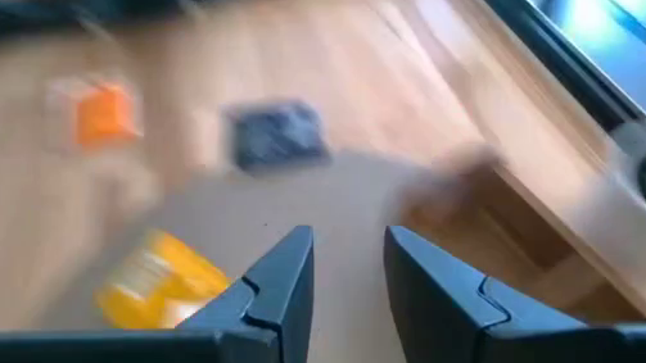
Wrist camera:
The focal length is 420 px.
quick check: the yellow sachet @ (159,278) or pixel (269,299) closer to cam? Tell me briefly. Answer: Of the yellow sachet @ (159,278) and pixel (269,299), the camera is closer to pixel (269,299).
Depth comparison between pixel (491,285) and pixel (103,253): which is farther? Tell me briefly. Answer: As for pixel (491,285) and pixel (103,253), the farther away is pixel (103,253).
I want to know how far the yellow sachet @ (159,278) is from pixel (285,119). A rough figure will do. Tell me briefly. Answer: Measured point to point, the yellow sachet @ (159,278) and pixel (285,119) are 6 inches apart.
If I'm looking through this camera, how far away is pixel (385,51)? A rough figure will do. Tell me briefly. Answer: Pixel (385,51) lies at roughly 16 inches from the camera.
